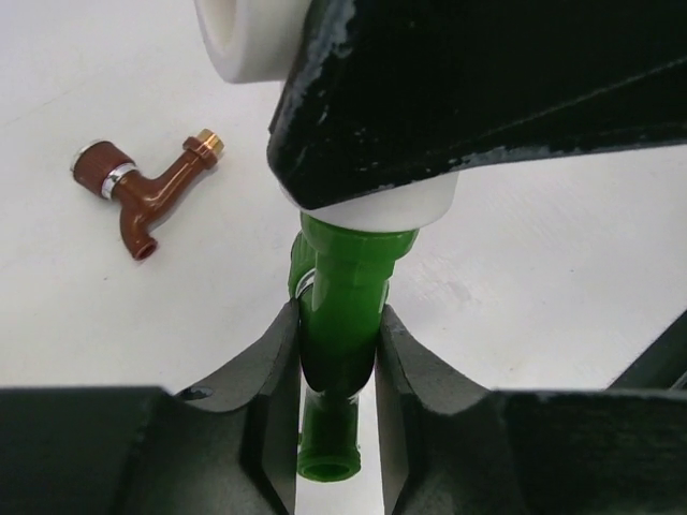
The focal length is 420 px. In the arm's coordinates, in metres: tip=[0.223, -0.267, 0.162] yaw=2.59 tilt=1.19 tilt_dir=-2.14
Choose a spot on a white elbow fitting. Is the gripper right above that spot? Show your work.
White elbow fitting: at (251, 37)
Going straight down, the gripper lands at: (341, 312)
Error right in the image: about -0.012 m
Error up in the image: about 0.012 m
Image right, in the arm's axes = (cos(yaw), sin(yaw)) = (cos(2.59), sin(2.59)) = (-0.852, 0.524)
Image up, in the arm's axes = (-sin(yaw), cos(yaw)) = (-0.524, -0.852)
Move = error right * image right + error up * image up = -0.012 * (-0.852, 0.524) + 0.012 * (-0.524, -0.852) = (0.004, -0.017) m
Target = tip + move = (0.223, -0.267) + (0.004, -0.017) = (0.227, -0.284) m
Distance to move = sqrt(0.004^2 + (-0.017)^2) = 0.017 m
Lined up (within 0.02 m)? 0.017 < 0.02, so yes
